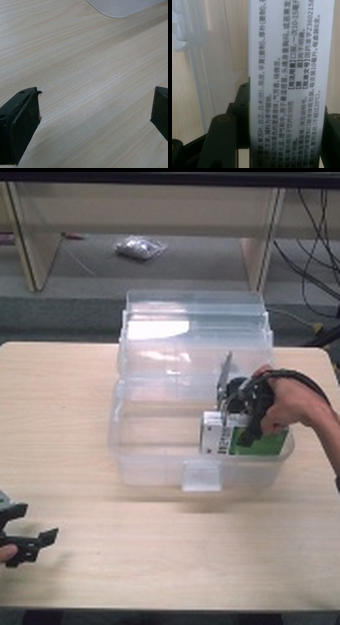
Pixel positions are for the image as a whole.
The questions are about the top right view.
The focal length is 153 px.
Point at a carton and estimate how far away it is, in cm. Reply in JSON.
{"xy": [290, 80], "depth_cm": 6.2}
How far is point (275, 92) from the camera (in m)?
0.063
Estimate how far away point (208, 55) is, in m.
0.196
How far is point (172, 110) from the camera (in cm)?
21.0
